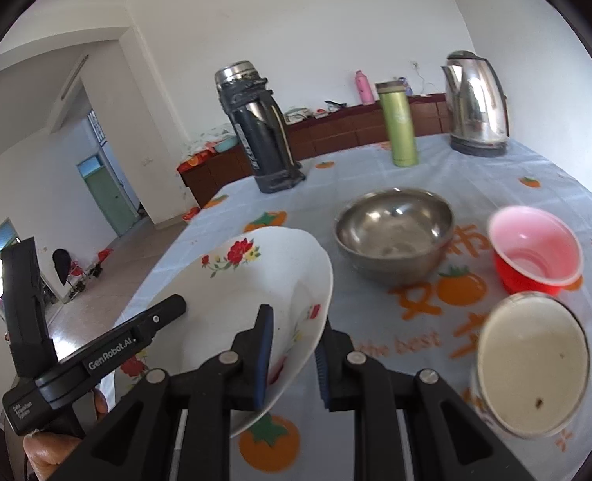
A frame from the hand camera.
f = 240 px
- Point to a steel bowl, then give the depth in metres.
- (395, 235), 0.24 metres
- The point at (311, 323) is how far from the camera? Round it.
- 0.10 metres
